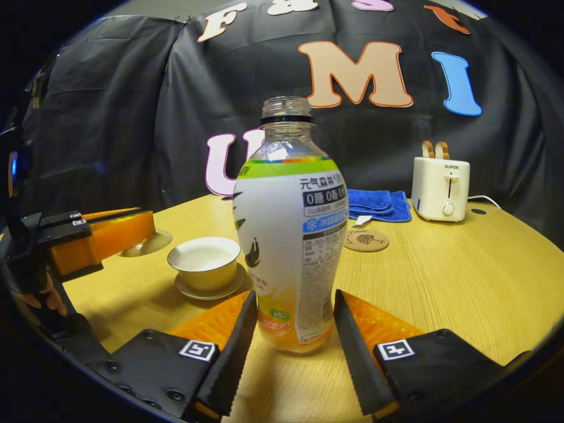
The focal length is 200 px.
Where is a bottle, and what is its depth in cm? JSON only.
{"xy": [291, 206], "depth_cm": 8.6}
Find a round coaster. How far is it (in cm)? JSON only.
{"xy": [365, 240], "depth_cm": 36.4}
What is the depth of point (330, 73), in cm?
56.1
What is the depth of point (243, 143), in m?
0.74
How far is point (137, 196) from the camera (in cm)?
70.6
